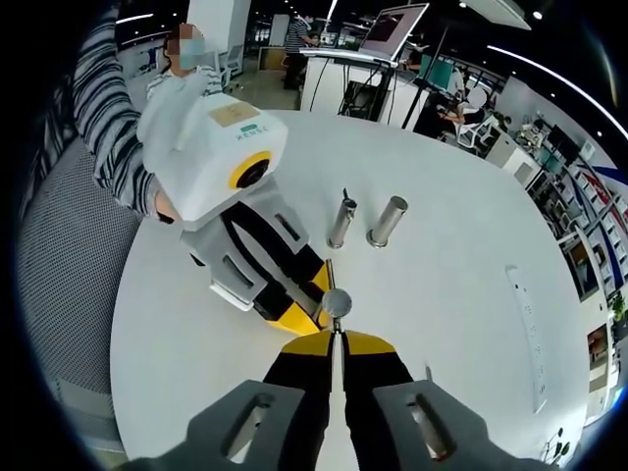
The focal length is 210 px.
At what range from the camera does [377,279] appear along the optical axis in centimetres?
21.4

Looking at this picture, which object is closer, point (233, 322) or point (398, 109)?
point (233, 322)

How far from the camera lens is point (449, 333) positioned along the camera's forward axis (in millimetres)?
189

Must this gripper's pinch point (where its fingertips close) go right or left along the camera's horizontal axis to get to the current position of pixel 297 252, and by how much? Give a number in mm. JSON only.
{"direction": "left", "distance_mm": 26}

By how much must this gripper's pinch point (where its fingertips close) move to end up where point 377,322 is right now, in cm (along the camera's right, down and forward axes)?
(4.5, 1.8, 6.1)

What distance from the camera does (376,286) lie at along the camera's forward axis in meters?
0.210

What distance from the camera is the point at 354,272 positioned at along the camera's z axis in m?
0.215

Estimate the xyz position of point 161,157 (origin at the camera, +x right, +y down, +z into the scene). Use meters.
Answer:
(-0.082, -0.041, 0.073)

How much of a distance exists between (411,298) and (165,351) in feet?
0.841

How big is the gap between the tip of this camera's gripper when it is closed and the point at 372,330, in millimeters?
72

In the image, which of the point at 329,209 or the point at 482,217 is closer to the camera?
the point at 329,209

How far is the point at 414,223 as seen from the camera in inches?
10.91

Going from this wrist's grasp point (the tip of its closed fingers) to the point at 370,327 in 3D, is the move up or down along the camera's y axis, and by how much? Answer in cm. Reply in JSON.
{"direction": "down", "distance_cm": 2.1}

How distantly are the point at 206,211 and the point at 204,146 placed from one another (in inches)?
1.58

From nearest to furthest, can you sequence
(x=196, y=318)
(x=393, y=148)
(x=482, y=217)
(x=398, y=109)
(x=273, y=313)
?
(x=273, y=313) < (x=196, y=318) < (x=482, y=217) < (x=393, y=148) < (x=398, y=109)

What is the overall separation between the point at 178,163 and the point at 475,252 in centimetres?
36.9

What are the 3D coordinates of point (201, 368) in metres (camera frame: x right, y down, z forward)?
(-0.108, 0.110, 0.129)

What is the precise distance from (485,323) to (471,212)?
224mm

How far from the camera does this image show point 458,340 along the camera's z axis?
0.605 feet

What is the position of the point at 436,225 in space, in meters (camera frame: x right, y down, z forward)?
(0.166, -0.023, 0.285)

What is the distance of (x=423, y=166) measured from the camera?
0.388 meters

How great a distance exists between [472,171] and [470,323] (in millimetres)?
466

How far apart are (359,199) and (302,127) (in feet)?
0.757

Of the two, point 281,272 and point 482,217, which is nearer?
point 281,272

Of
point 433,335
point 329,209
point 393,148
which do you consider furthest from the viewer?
point 393,148

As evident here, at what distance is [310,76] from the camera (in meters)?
1.516

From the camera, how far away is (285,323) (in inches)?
5.24
